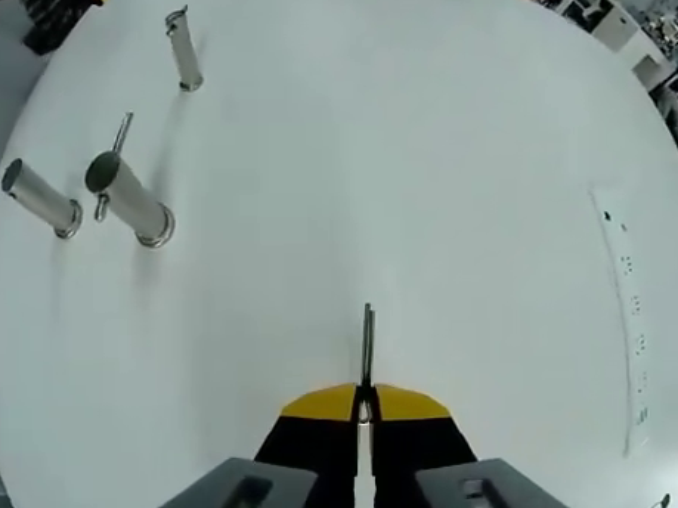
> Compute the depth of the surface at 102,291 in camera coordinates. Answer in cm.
Around 14.3 cm.
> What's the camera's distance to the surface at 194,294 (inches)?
Somewhere near 6.0 in.
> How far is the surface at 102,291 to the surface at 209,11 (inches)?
It's about 10.8 in.
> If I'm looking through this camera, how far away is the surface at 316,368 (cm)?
It's roughly 15.3 cm from the lens.
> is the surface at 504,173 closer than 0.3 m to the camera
yes
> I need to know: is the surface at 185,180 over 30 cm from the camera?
no
